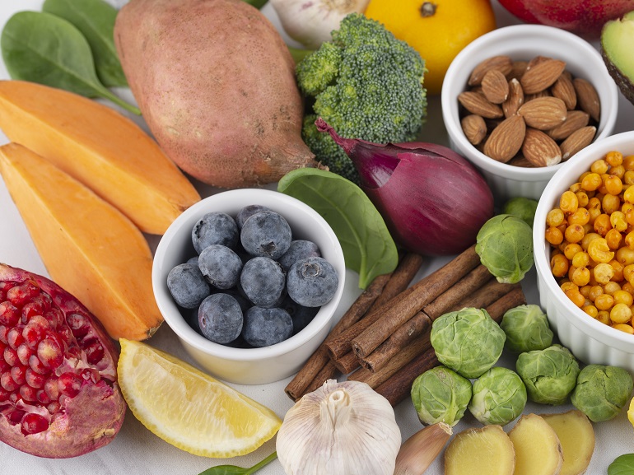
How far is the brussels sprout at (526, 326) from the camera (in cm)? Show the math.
Endpoints: (505, 346), (553, 332)
Real span: about 2.1 cm
Span in the image = sqrt((553 - 505)^2 + (346 - 332)^2) = 50 px
Focal length: about 2160 px
Distance from the camera = focal length * real span / span in the image = 2160 * 2.1 / 50 = 90.7 cm
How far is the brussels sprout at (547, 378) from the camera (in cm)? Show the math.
Endpoints: (516, 371), (579, 371)
Real span: about 2.6 cm
Span in the image = 579 - 516 = 63 px
Distance from the camera = focal length * real span / span in the image = 2160 * 2.6 / 63 = 89.1 cm
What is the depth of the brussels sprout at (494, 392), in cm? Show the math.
Endpoints: (497, 366), (497, 425)
Real span: about 2.4 cm
Span in the image = 425 - 366 = 59 px
Distance from the camera = focal length * real span / span in the image = 2160 * 2.4 / 59 = 87.9 cm
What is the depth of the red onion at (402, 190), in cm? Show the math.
Endpoints: (315, 121), (492, 214)
Real span: about 8.6 cm
Span in the image = sqrt((492 - 315)^2 + (214 - 121)^2) = 200 px
Distance from the camera = focal length * real span / span in the image = 2160 * 8.6 / 200 = 92.9 cm
